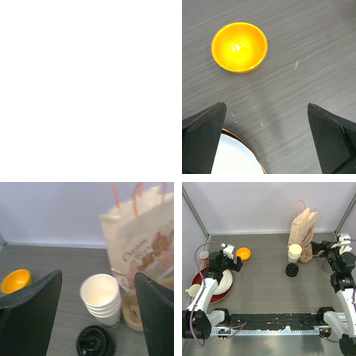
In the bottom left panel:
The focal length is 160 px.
Find the distance between the lids @ 95,343 and the camera. about 15.3 inches
Wider than 1.7 inches? I mean the cups @ 101,298. True or false? true
Quick one: depth of the cups @ 101,298? about 16.6 inches
